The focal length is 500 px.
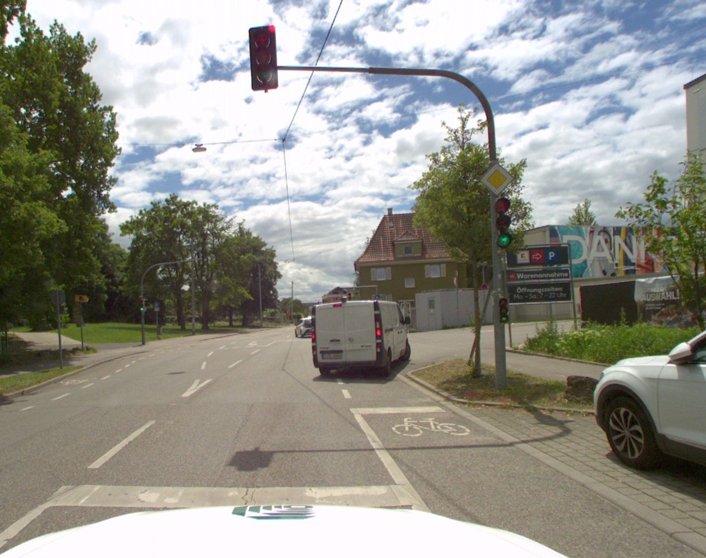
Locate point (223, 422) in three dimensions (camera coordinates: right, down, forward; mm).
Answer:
(-1951, 2115, 7031)

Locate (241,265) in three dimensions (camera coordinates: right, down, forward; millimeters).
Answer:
(-14709, -1765, 62465)

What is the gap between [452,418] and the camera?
7.48 m

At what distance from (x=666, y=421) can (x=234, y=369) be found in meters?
11.7

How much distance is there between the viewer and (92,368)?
17.5 meters

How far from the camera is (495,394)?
867cm

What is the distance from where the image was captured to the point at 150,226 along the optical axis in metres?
57.4

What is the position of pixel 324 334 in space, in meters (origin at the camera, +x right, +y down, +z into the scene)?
(-0.79, 1.38, 12.48)

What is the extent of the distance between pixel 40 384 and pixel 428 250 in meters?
44.4

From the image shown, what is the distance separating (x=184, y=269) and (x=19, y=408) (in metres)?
53.2

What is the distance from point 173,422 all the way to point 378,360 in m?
6.09

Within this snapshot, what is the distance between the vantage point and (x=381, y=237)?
55.3 metres

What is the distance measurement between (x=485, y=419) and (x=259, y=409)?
361 centimetres

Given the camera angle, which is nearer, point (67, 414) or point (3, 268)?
point (67, 414)

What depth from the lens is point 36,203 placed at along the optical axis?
461 inches

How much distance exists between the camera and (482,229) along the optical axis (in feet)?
35.2

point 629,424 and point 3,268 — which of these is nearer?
point 629,424

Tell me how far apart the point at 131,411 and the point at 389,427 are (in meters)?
4.39

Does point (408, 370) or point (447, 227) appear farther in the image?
point (408, 370)

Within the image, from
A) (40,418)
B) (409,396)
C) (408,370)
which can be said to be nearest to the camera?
(40,418)

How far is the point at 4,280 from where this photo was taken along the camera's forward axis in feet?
36.1

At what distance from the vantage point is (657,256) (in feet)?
38.7

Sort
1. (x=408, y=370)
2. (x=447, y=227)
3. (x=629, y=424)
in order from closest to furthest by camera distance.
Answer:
(x=629, y=424) < (x=447, y=227) < (x=408, y=370)
